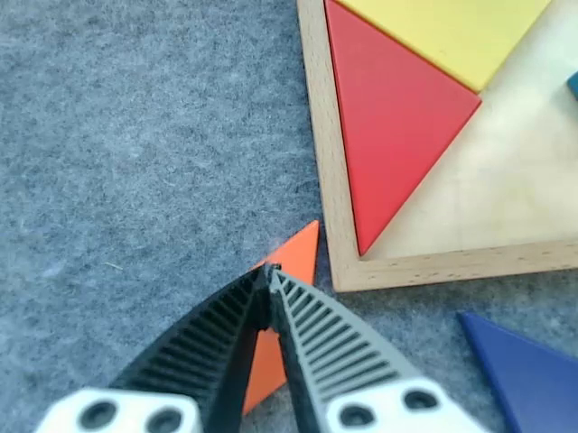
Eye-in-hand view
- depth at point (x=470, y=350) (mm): 134
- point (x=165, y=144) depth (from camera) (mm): 153
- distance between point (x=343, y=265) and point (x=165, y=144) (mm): 80
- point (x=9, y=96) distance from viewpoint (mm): 161
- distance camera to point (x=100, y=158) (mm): 154
